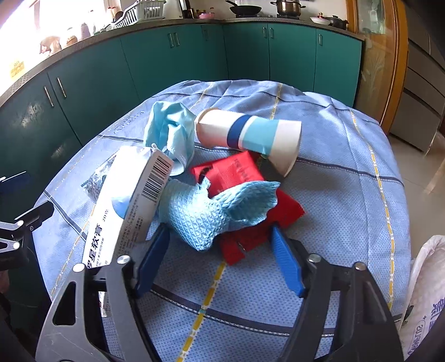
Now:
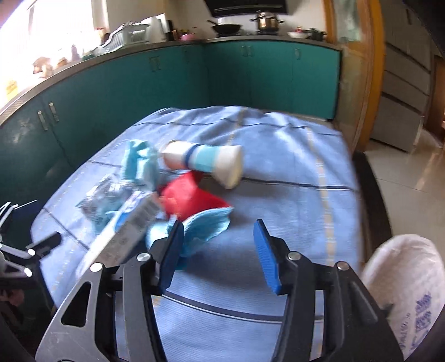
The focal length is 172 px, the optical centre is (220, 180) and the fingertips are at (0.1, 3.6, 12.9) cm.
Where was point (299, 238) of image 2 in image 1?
[365, 234]
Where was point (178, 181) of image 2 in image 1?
[226, 159]
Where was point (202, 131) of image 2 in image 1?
[238, 102]
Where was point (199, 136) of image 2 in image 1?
[237, 108]
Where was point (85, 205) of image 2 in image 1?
[92, 186]
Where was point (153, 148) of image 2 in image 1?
[188, 111]
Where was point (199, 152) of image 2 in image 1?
[249, 125]
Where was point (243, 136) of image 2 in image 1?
[287, 112]
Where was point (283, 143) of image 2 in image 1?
[330, 125]
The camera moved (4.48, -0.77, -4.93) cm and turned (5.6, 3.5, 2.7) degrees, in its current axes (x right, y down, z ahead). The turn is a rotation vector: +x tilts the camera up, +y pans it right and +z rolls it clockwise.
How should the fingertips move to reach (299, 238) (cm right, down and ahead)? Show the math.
Same point in image 1: (365, 234)
Lens distortion: too large to triangulate
Depth: about 15.9 cm
Right of the camera: about 8.3 cm
Down from the camera: about 6.1 cm
From the fingertips = (right, down, depth) - fingertips = (8.3, 6.1, 15.9) - (0.1, 3.6, 12.9) = (8.2, 2.5, 3.0) cm
Would the fingertips close on that exact spot? no
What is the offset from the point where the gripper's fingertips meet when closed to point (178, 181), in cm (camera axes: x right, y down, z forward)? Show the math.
Same point in image 1: (226, 159)
Lens distortion: small
With the camera's turn undone = (226, 159) rotated by (-5.6, -3.5, -2.7) degrees = (215, 176)
Shift in x = 215 - 178 = 37 px
Pixels from centre = 215 - 220 = -5 px
Depth = (focal length * move right - pixels from centre * move ahead) / shift = (172 * 4.48 - (-5) * (-4.93)) / 37 = (770.56 - 24.65) / 37 = 745.91 / 37 = 20.2 cm
Right of the camera = (x - centre x) * depth / focal length = (178 - 220) * 20.2 / 172 = -4.9 cm
Down from the camera = (y - centre y) * depth / focal length = (181 - 180) * 20.2 / 172 = 0.1 cm
From the fingertips = (right, down, depth) - fingertips = (-4.9, 0.1, 20.2) - (0.1, 3.6, 12.9) = (-5.0, -3.5, 7.3) cm
Would the fingertips close on that exact spot? no
